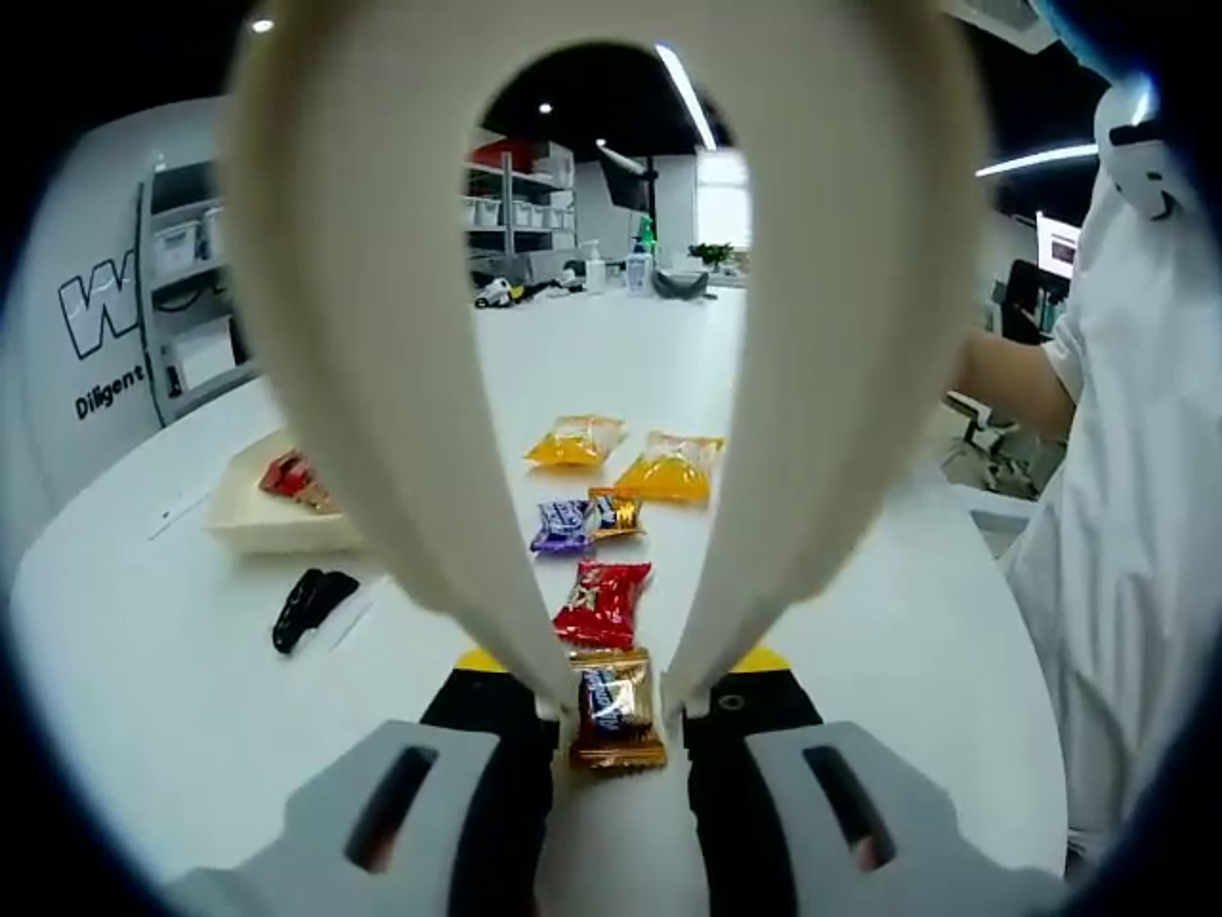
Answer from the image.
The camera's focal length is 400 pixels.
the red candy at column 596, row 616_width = 0.024 m
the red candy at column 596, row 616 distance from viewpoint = 0.133 m
